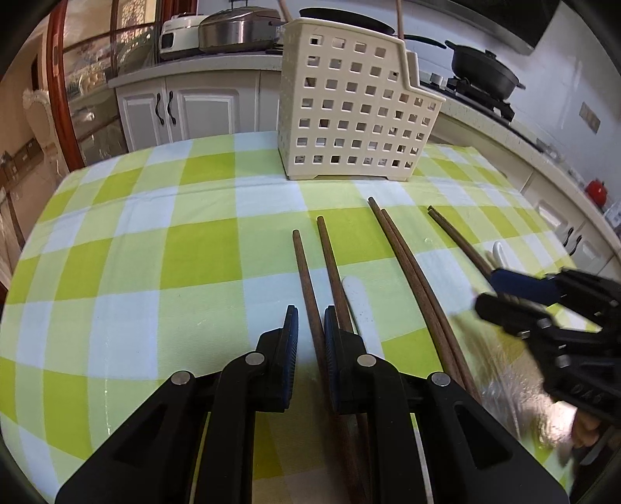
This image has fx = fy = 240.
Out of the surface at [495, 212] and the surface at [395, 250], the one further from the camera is the surface at [495, 212].
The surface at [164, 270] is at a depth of 14 cm.
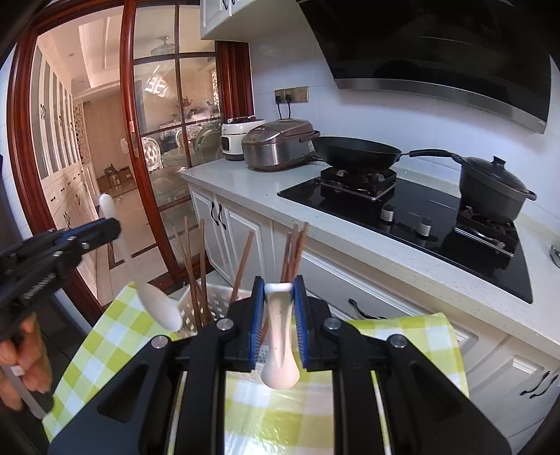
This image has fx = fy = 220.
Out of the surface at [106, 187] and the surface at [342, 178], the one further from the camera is the surface at [106, 187].
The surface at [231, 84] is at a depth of 121 cm.
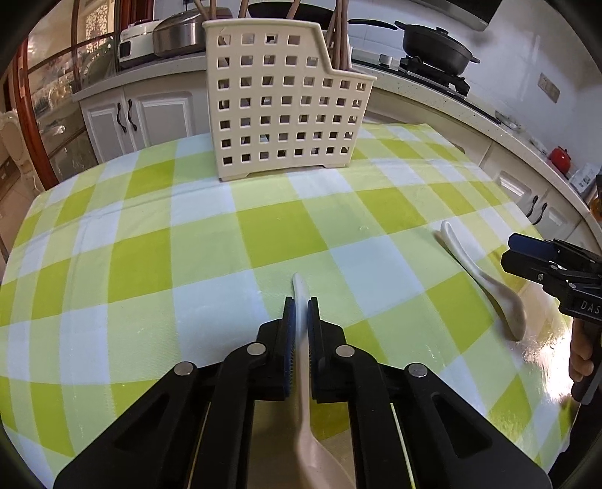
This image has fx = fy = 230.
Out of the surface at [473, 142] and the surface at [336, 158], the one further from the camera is the surface at [473, 142].
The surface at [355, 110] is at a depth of 18 cm.
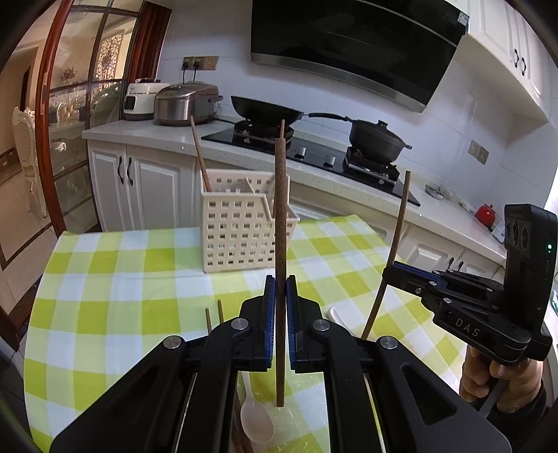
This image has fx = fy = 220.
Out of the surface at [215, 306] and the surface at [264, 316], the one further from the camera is the surface at [215, 306].
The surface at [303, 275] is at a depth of 38 cm.
